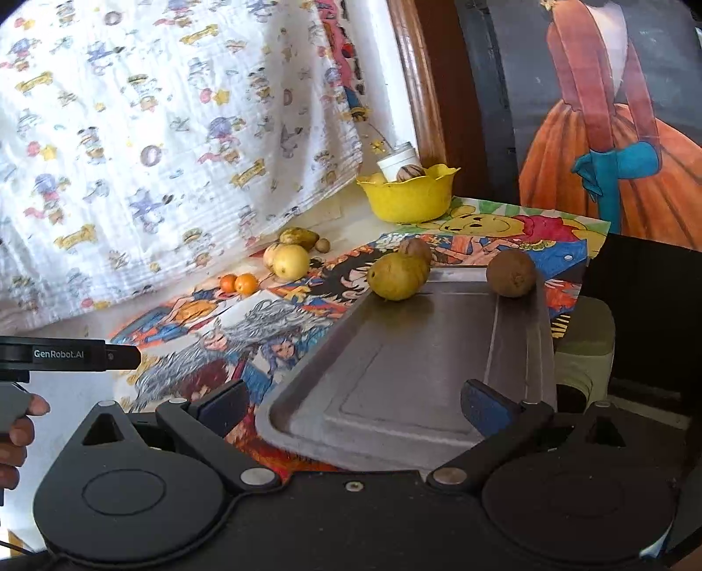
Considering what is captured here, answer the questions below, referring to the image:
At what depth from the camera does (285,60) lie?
494mm

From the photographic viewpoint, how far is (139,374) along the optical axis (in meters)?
0.301

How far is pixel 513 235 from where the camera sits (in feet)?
1.639

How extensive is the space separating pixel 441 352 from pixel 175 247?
412mm

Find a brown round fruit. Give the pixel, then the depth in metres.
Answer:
(511, 272), 0.306 metres

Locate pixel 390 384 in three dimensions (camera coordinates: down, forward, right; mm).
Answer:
(65, 257, 29)

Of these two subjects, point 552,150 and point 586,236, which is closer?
point 586,236

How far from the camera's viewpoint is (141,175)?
38.9cm

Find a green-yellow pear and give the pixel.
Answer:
[397, 276]

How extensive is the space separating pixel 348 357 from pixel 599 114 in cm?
82.1

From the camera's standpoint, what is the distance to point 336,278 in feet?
1.551

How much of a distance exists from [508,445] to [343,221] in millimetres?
689

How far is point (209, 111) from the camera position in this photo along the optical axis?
0.425 metres

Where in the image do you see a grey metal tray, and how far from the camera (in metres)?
(395,365), 0.277 metres

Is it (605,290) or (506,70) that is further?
(605,290)

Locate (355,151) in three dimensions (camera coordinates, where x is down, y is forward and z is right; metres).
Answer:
(-0.328, 0.659, 0.001)

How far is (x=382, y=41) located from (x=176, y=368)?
83.4 centimetres

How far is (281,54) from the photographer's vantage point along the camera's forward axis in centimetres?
47.5

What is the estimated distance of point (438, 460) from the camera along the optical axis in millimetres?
182

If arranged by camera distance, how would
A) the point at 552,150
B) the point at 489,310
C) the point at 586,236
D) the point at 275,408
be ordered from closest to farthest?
the point at 275,408, the point at 489,310, the point at 586,236, the point at 552,150
